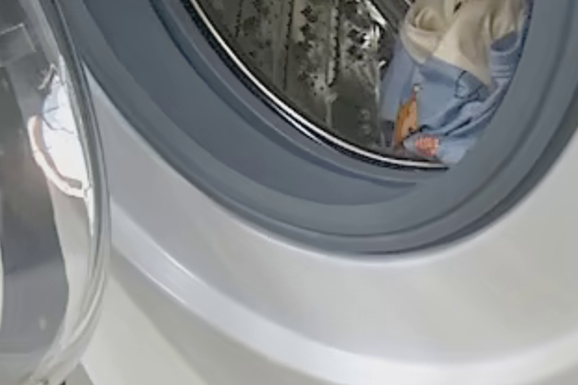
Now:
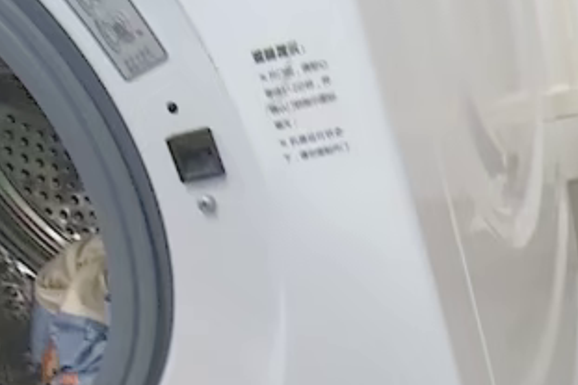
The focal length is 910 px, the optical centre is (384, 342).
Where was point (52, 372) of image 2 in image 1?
[408, 132]
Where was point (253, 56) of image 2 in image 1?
out of view
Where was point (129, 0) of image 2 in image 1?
out of view
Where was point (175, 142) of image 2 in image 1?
out of view
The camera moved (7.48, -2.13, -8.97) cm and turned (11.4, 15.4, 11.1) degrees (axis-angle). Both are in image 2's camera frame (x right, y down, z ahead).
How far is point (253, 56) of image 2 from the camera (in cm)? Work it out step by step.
Same point in image 1: out of view, so can't triangulate
Depth ≈ 34.3 cm
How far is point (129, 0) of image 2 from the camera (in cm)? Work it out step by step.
Same point in image 1: out of view, so can't triangulate
Depth ≈ 36.2 cm
